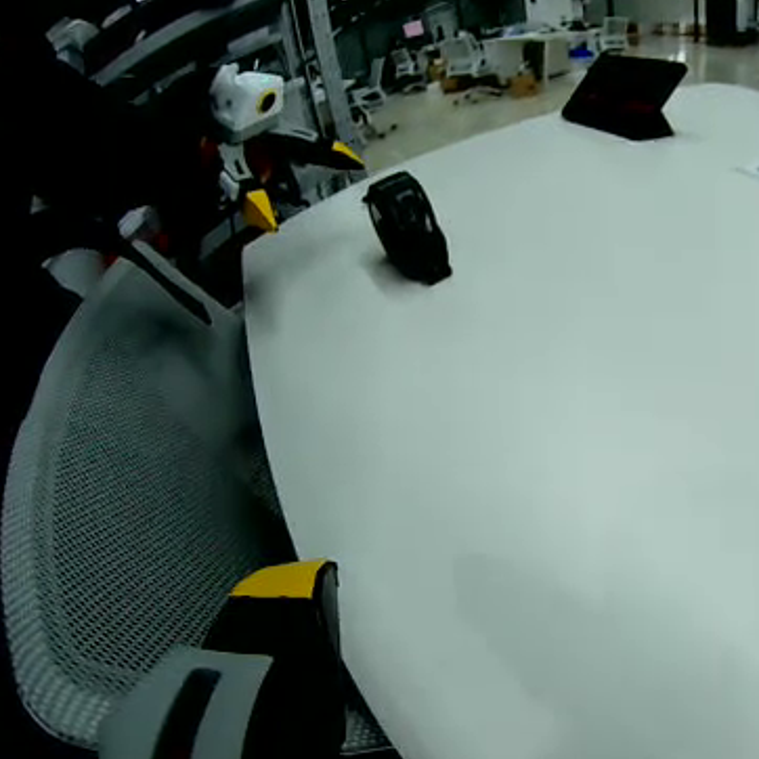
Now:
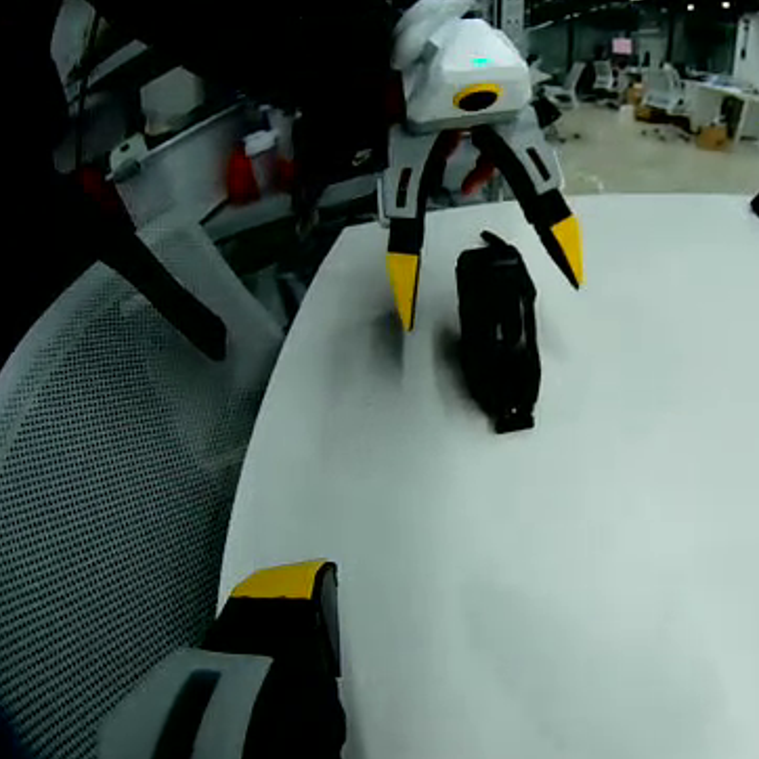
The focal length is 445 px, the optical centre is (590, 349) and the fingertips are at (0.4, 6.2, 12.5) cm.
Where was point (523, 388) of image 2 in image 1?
[438, 254]
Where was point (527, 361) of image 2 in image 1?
[436, 237]
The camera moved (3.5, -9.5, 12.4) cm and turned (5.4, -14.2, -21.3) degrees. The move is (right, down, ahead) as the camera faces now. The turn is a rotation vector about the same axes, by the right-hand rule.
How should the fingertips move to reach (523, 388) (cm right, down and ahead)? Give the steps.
Same point in image 1: (438, 254)
Lens distortion: too large to triangulate
Depth by eye ≈ 26.5 cm
Right of the camera = (x - centre x) · depth / focal length = (523 - 590) · 26.5 / 445 = -4.0 cm
Down from the camera = (y - centre y) · depth / focal length = (388 - 349) · 26.5 / 445 = 2.3 cm
From the fingertips = (right, down, depth) - fingertips = (-4.0, 2.3, 26.5) - (0.4, 6.2, 12.5) = (-4.4, -3.9, 14.0) cm
Would closing now pinch that exact spot? no
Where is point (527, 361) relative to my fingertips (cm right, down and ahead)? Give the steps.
Same point in image 1: (436, 237)
Lens distortion: too large to triangulate
Depth by eye ≈ 26.4 cm
Right of the camera = (x - centre x) · depth / focal length = (527 - 590) · 26.4 / 445 = -3.7 cm
Down from the camera = (y - centre y) · depth / focal length = (361 - 349) · 26.4 / 445 = 0.7 cm
From the fingertips = (right, down, depth) - fingertips = (-3.7, 0.7, 26.4) - (0.4, 6.2, 12.5) = (-4.1, -5.5, 13.9) cm
Would closing now pinch that exact spot? no
